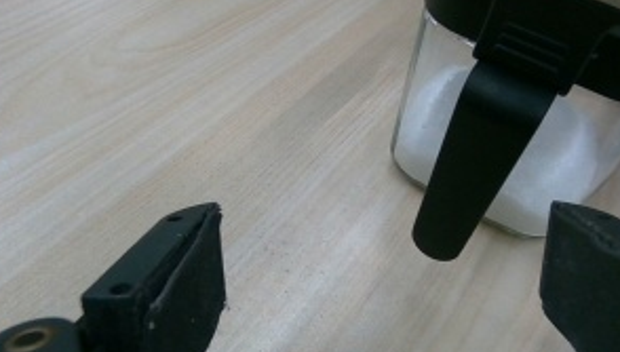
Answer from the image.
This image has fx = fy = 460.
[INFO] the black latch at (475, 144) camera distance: 10 centimetres
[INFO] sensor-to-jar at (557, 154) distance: 13 centimetres
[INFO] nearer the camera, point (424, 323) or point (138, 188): point (424, 323)
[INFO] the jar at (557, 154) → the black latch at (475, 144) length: 4 centimetres
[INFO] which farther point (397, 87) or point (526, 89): point (397, 87)
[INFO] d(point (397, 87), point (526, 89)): 12 centimetres
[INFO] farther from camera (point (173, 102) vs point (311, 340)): point (173, 102)
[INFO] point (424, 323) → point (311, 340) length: 4 centimetres
